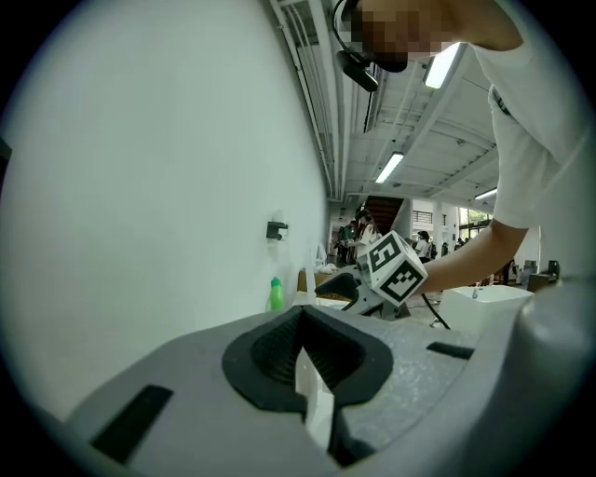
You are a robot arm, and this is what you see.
Ranking point x=357, y=271 and point x=313, y=149 by depth, the farther comes out as point x=313, y=149.
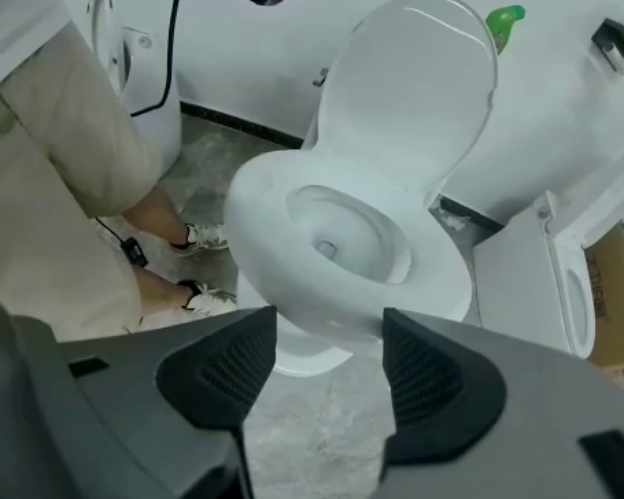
Ranking point x=194, y=299 and point x=218, y=248 by depth, the farther comes out as point x=218, y=248.
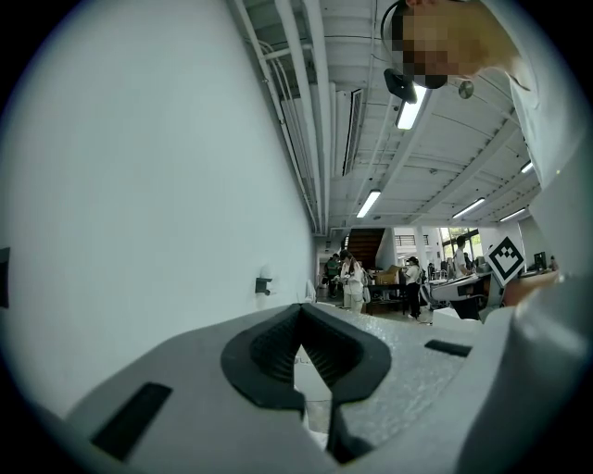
Ranking point x=372, y=211 and point x=283, y=205 by depth, the farther comes out as point x=372, y=211.
